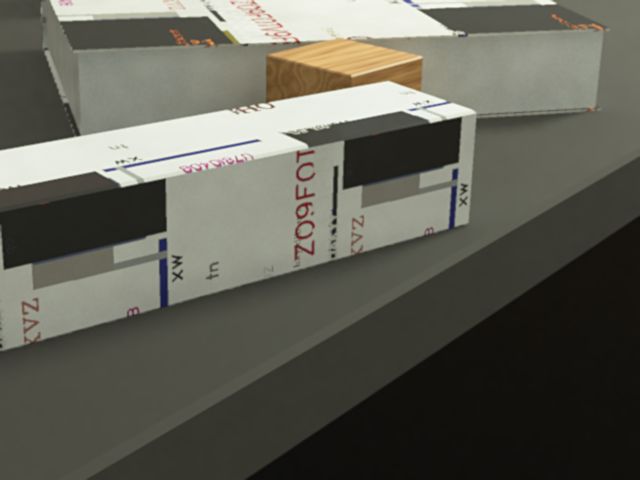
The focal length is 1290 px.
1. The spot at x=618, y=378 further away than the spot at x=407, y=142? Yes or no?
yes
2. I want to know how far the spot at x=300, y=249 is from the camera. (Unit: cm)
36.7cm
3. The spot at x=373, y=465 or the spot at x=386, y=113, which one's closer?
the spot at x=386, y=113
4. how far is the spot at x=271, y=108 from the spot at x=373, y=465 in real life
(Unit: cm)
103.8cm
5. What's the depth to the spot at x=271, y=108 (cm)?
39.0cm
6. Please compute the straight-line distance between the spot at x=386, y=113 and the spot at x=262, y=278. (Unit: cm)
6.6cm
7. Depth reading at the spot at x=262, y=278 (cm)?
36.2cm
